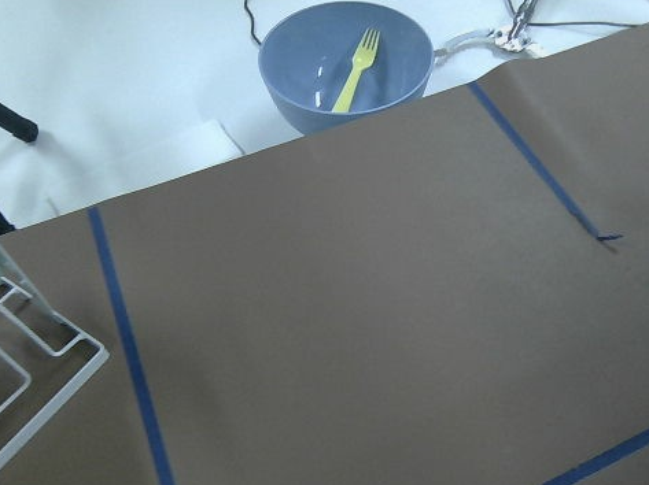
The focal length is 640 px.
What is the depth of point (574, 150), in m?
0.59
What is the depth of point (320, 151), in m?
0.59
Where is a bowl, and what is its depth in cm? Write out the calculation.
Pixel: (305, 54)
Opposite edges: (267, 85), (424, 32)
Size in the image = √((424 − 267)² + (85 − 32)²) = 166 px
True size ≈ 19.0 cm
Depth = focal length × true size / size in the image = 640 × 19.0 / 166 = 73.3 cm
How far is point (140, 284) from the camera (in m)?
0.53
